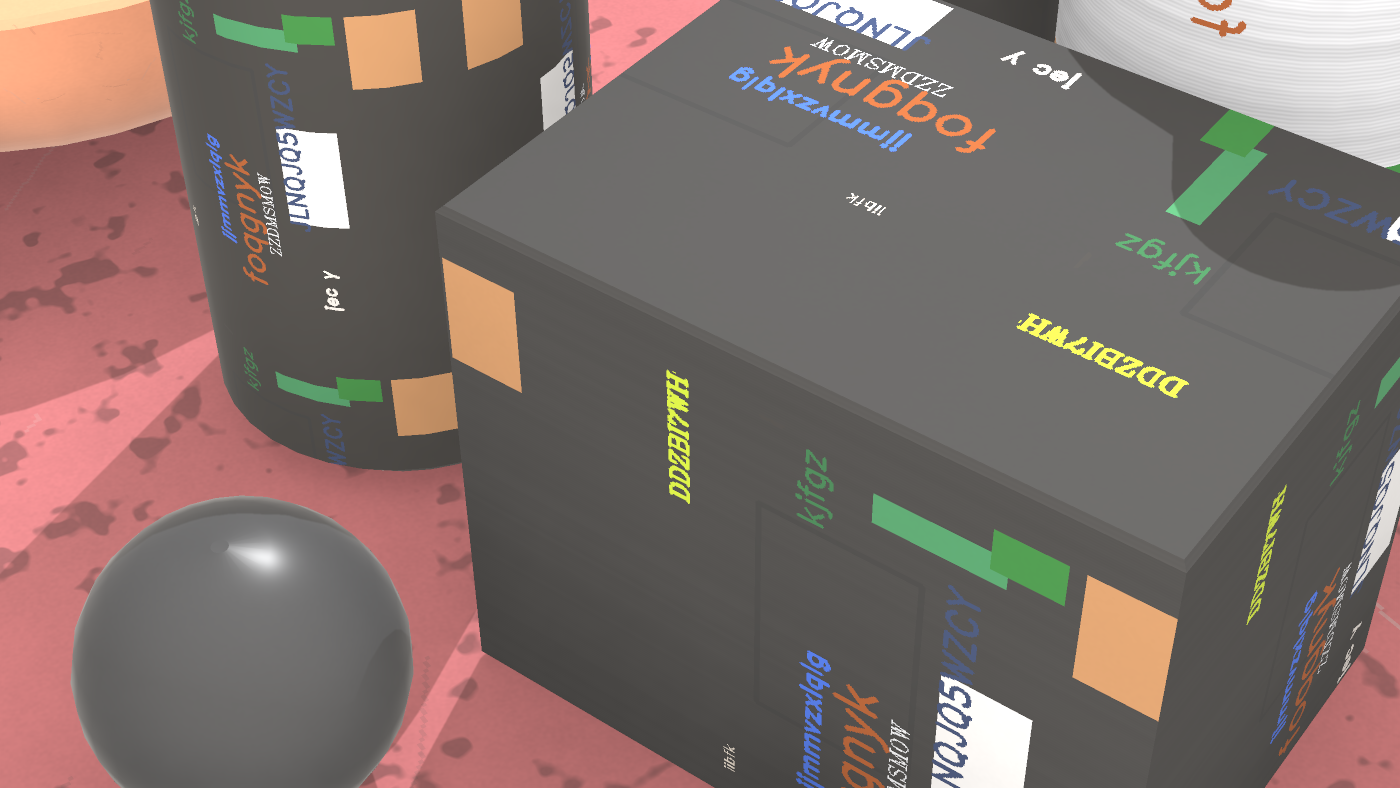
- dist the spot at (1171, 385) to the ball at (242, 652): 113 mm
- deeper object, the spot at (1126, 610) vs the ball at (242, 652): the ball at (242, 652)
- line length the spot at (463, 419) to the spot at (109, 36): 105 mm
- nearest to cam (the spot at (177, 124)|the spot at (1389, 348)): the spot at (1389, 348)
- camera range to the spot at (109, 36): 359 mm
- direct distance the spot at (1392, 91)–the spot at (1389, 348): 51 mm
- distance camera to the spot at (463, 419): 296 mm
